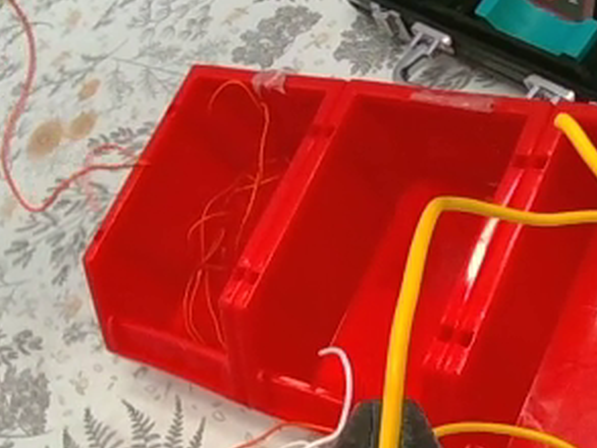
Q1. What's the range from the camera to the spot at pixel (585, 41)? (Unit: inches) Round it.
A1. roughly 17 in

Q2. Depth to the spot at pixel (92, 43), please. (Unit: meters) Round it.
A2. roughly 0.75 m

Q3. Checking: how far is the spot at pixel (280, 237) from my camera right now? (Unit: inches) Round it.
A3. roughly 16 in

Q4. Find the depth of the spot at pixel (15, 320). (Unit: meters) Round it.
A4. roughly 0.61 m

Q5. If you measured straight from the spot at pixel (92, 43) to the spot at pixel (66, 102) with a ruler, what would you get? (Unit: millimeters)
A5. roughly 63 mm

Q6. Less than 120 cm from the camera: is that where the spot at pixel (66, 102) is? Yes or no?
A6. yes

